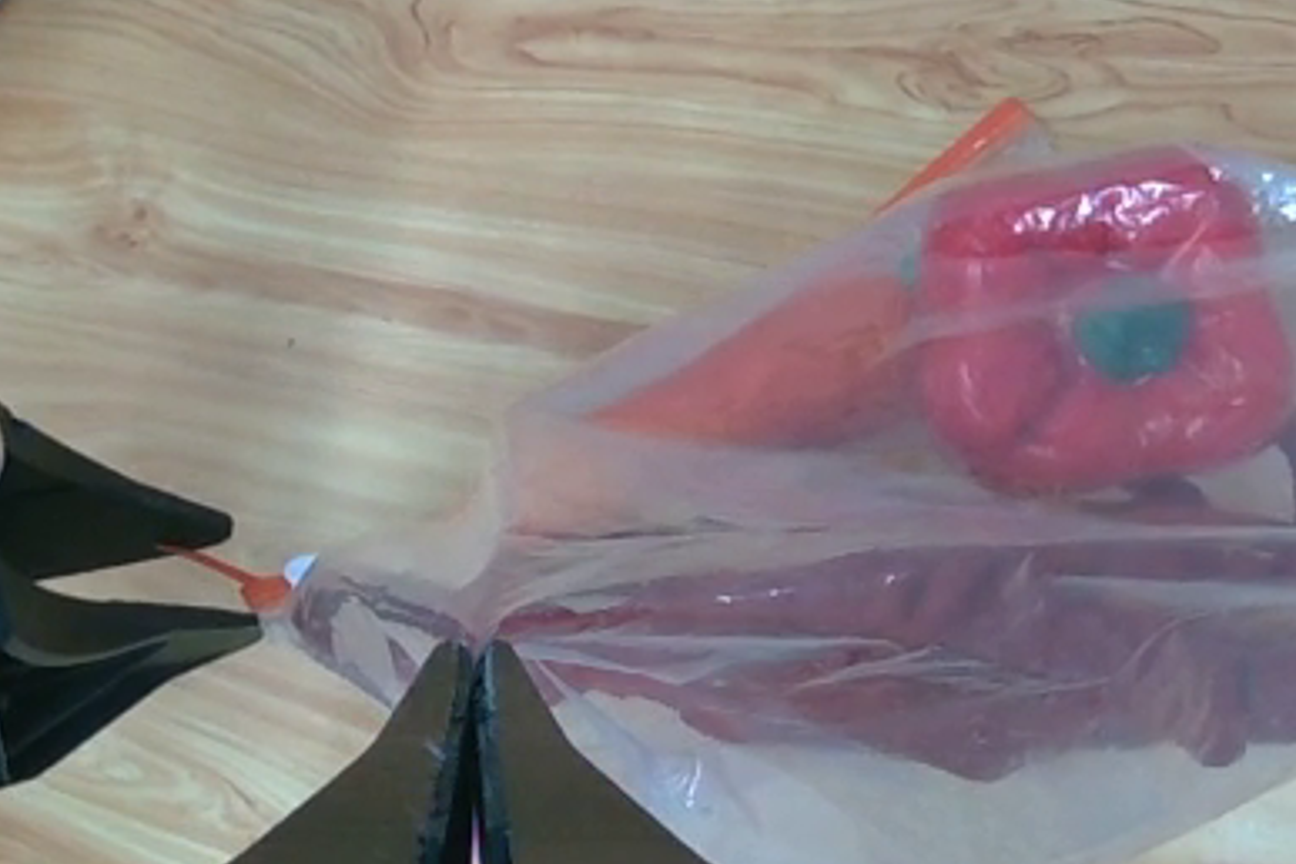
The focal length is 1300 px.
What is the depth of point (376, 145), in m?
0.45
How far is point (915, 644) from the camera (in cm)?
32.8
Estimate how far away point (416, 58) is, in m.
0.44
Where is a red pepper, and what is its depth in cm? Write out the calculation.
Pixel: (1106, 339)
Edge pixels: (923, 358), (1268, 294)
Span in pixels = √((1268 − 923)² + (358 − 294)²) = 351 px
True span ≈ 8.3 cm
Depth = focal length × true span / span in pixels = 1300 × 8.3 / 351 = 30.7 cm
